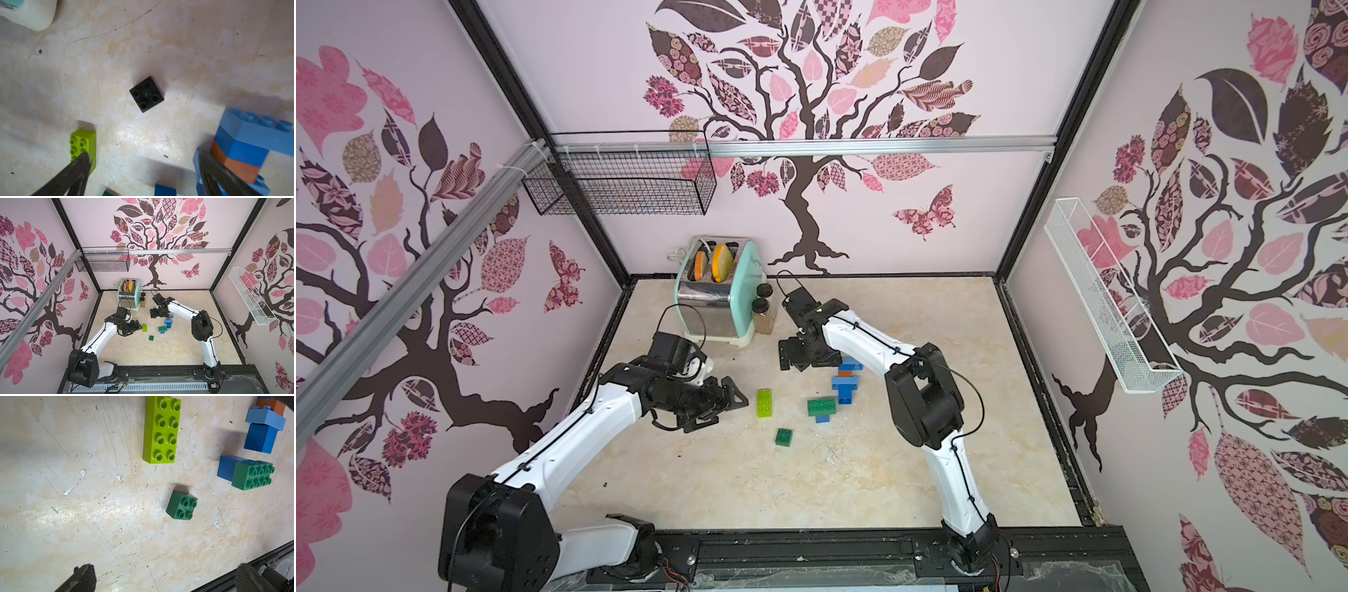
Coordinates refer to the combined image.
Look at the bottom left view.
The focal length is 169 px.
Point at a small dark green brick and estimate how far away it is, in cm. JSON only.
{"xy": [181, 505], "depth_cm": 22.0}
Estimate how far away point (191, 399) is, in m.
0.206
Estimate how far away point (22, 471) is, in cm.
13.5
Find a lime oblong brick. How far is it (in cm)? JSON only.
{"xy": [161, 429], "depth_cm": 17.3}
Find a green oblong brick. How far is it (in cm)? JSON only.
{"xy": [251, 475], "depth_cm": 21.3}
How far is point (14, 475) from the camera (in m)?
0.133
